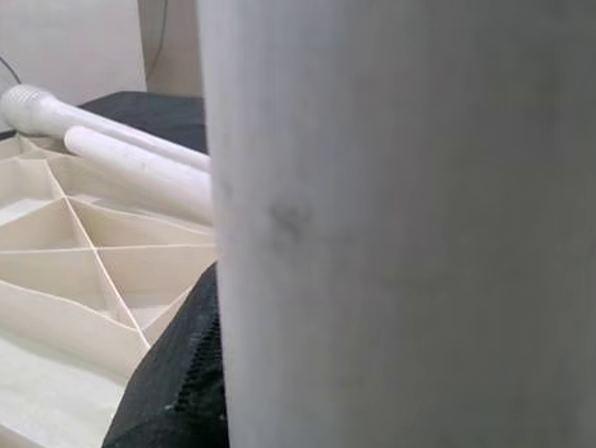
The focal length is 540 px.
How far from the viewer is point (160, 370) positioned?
0.220ft

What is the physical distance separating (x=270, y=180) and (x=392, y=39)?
0.058 ft

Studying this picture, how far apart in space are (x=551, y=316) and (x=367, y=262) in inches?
0.74

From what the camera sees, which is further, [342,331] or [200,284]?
[200,284]

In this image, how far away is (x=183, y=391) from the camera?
65 millimetres

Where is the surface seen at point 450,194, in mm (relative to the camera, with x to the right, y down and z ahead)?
(14, -3, 49)

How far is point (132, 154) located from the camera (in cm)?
41.1

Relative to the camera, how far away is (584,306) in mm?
52

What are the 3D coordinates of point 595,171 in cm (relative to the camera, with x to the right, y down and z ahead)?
(2.6, -0.5, 4.7)

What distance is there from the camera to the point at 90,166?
16.82 inches

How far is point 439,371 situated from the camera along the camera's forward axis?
0.056m

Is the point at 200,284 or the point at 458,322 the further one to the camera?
the point at 200,284

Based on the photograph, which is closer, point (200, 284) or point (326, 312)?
point (326, 312)

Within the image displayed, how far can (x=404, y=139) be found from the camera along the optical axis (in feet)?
0.156

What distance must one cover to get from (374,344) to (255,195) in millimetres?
20

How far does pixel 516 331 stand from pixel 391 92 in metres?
0.027

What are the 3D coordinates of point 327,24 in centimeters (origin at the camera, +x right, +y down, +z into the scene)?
(0.3, -1.7, 4.5)

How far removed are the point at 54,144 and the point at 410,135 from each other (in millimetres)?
452

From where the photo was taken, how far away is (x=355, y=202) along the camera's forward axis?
2.00 inches

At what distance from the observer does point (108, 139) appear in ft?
1.398

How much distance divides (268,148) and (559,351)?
3.6 centimetres
